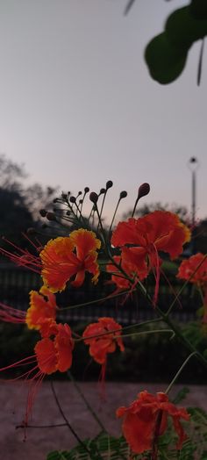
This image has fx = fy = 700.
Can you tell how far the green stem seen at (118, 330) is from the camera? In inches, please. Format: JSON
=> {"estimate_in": 17.3}
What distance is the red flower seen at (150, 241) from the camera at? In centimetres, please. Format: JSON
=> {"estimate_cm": 45.9}
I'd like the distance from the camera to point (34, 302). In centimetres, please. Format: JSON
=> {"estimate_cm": 49.1}
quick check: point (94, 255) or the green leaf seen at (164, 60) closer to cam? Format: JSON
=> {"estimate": "green leaf seen at (164, 60)"}
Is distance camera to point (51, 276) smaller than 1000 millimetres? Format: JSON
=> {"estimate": true}
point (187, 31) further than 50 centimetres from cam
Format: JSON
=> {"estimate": false}
